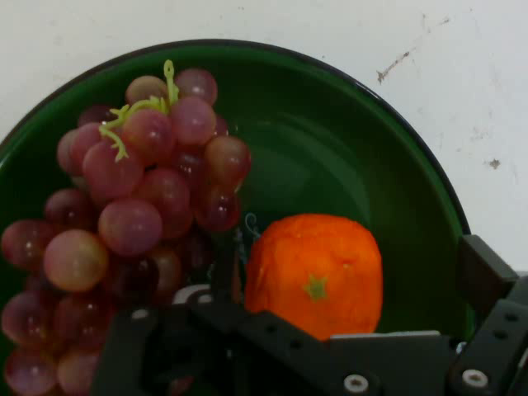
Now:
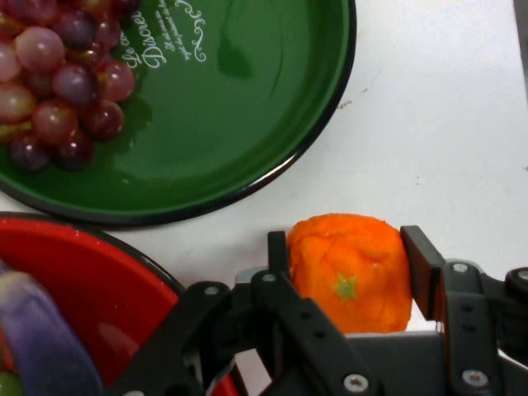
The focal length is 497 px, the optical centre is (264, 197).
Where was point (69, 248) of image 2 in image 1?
out of view
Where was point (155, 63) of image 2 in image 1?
hidden
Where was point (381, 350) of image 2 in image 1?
on the gripper
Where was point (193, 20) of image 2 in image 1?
hidden
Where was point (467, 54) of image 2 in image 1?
out of view
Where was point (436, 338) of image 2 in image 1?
on the gripper
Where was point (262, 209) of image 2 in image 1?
out of view
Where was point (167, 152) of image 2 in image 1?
out of view
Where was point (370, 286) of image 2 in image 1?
moved
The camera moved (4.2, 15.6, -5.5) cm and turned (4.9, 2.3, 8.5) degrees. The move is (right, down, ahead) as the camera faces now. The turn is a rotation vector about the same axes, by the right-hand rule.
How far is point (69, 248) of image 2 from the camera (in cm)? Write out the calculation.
In image 1: out of view, so can't triangulate
Depth ≈ 22.3 cm
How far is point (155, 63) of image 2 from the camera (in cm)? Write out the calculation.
In image 1: hidden, so can't triangulate
Depth ≈ 28.4 cm
